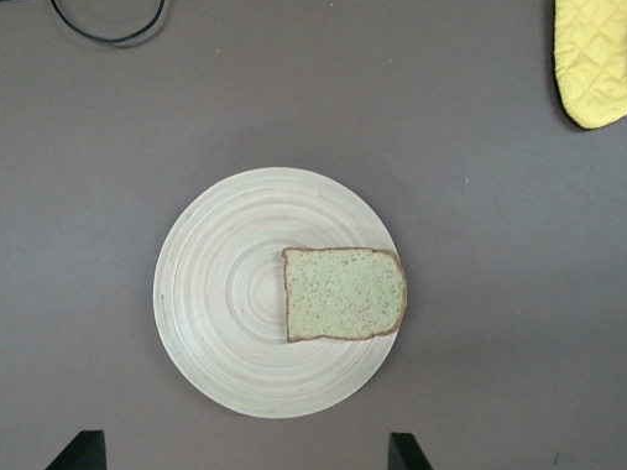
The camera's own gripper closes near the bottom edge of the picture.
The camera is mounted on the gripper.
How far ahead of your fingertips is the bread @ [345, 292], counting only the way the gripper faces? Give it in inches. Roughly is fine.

Roughly 16in.

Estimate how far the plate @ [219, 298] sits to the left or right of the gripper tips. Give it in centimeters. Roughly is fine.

Looks like 6cm to the left.

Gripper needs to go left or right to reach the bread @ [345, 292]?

Should be right.

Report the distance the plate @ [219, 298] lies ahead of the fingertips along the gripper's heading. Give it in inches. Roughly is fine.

17in from the fingertips.

